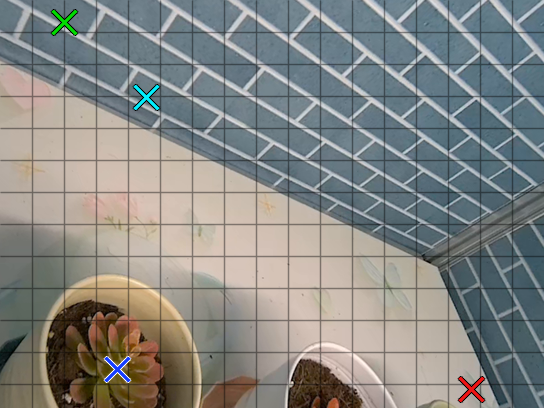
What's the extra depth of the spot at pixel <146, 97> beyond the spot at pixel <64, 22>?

Something like 4 inches.

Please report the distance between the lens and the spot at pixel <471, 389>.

About 32 inches.

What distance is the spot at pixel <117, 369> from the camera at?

Estimated at 10 inches.

